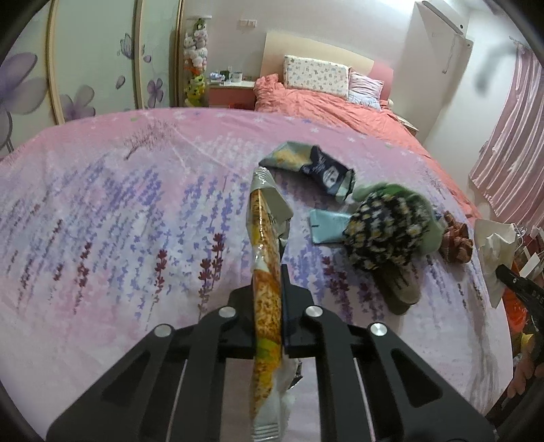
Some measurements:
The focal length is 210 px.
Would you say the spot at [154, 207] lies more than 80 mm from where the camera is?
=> yes
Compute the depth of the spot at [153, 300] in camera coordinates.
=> 128 mm
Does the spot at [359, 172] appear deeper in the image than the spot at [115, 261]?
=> yes
